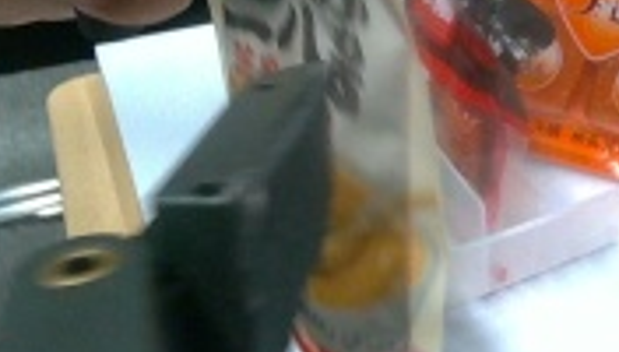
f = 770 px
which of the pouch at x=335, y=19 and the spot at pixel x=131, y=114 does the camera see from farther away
I'd go with the spot at pixel x=131, y=114.

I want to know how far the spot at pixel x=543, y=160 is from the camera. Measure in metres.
Around 0.448 metres.

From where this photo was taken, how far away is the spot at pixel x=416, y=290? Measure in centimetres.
I'd estimate 17.1 centimetres.

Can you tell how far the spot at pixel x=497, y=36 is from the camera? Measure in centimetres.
30.4 centimetres.

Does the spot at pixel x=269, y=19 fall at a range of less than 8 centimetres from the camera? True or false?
False

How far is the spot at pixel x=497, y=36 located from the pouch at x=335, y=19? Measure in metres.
About 0.168 metres, straight-line.

